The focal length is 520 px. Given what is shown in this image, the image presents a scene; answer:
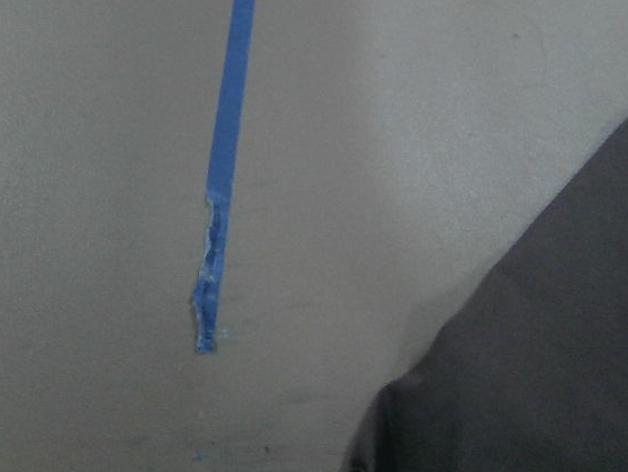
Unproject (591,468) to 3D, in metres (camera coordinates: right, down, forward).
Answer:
(0.082, 0.069, 0.154)

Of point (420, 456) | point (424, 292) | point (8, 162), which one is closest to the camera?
point (420, 456)

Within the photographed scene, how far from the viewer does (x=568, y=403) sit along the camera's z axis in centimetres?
16.2

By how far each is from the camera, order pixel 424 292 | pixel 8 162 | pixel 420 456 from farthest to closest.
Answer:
pixel 8 162, pixel 424 292, pixel 420 456

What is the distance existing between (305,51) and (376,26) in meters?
0.034

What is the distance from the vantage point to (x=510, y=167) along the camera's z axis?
0.201m

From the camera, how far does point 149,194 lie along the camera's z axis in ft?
0.655

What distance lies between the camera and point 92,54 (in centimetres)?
22.7

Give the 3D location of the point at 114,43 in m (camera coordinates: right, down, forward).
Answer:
(-0.087, -0.084, 0.229)

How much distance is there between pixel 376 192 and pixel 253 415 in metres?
0.090

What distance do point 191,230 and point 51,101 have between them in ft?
0.283

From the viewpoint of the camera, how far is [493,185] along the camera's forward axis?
198 millimetres

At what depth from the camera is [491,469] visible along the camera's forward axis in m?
0.155

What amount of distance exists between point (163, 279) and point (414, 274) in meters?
0.089

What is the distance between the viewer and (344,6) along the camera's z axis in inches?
9.26

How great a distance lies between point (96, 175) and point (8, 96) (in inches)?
2.26

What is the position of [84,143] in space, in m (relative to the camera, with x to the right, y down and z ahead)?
(-0.091, -0.037, 0.209)

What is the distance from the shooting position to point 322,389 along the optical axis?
0.170 metres

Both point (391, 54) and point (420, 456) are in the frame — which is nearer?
point (420, 456)

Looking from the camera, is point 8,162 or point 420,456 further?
point 8,162

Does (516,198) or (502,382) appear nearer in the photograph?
(502,382)

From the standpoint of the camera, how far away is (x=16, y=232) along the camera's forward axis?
0.195 metres

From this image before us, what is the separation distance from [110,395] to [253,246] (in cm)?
6.7
